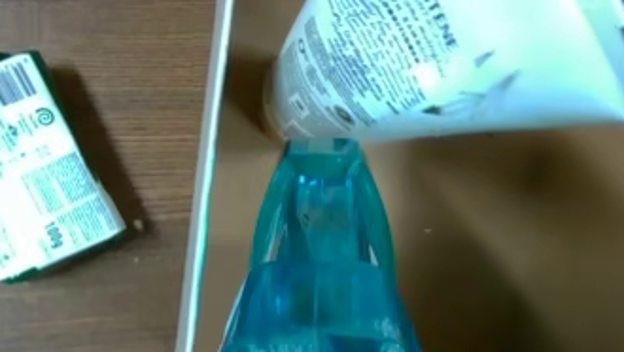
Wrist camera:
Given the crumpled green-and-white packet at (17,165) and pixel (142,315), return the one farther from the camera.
Pixel (142,315)

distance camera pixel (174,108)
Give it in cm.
About 29.8 centimetres

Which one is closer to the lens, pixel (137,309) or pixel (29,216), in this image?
Pixel (29,216)

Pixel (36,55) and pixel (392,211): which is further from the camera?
Pixel (392,211)

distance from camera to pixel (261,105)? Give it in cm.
About 30.3 centimetres

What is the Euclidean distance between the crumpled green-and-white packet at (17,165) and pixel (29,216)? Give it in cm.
About 2.1 centimetres

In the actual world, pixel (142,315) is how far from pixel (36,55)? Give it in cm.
About 12.6 centimetres

